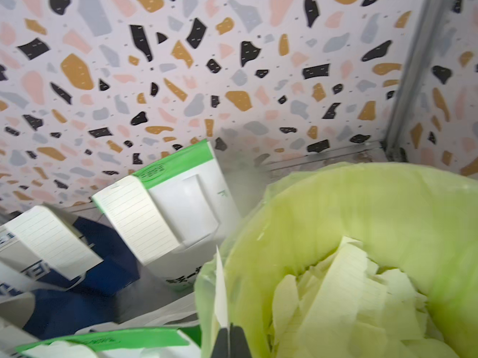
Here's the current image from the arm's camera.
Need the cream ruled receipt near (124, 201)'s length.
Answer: 13cm
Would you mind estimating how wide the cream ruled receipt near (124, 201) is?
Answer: 7cm
